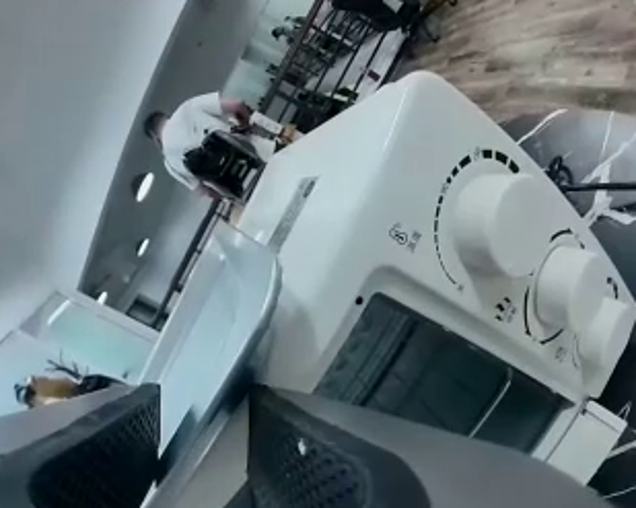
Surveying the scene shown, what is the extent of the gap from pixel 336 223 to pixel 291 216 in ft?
0.17

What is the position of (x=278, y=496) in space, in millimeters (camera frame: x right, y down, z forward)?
(-7, 81, 91)

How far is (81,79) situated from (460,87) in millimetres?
3360

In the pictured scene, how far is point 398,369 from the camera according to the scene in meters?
0.36

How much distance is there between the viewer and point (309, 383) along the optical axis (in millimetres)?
110

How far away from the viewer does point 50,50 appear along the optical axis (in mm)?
1902

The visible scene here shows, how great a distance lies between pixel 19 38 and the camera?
5.138ft

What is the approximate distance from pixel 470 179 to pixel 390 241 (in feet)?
0.12

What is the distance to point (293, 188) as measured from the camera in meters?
0.17

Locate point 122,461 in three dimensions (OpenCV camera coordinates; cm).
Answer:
(-5.5, 6.7, 7.3)

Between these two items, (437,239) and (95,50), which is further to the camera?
(95,50)

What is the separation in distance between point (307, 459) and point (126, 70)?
11.586ft

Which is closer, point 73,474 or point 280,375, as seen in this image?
point 73,474

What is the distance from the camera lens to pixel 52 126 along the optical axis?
234.5cm

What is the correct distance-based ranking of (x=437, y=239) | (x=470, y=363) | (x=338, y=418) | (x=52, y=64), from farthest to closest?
(x=52, y=64)
(x=470, y=363)
(x=437, y=239)
(x=338, y=418)

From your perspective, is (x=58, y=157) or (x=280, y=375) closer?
(x=280, y=375)

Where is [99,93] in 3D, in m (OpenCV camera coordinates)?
(-2.136, -1.718, 2.424)

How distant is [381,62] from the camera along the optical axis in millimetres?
2915

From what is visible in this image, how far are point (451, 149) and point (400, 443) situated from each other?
0.09 metres

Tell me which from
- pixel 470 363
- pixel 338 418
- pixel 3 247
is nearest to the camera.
pixel 338 418

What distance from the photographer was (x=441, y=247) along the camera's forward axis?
0.372ft

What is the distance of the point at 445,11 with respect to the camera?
7.383ft

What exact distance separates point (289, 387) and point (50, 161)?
3935 millimetres
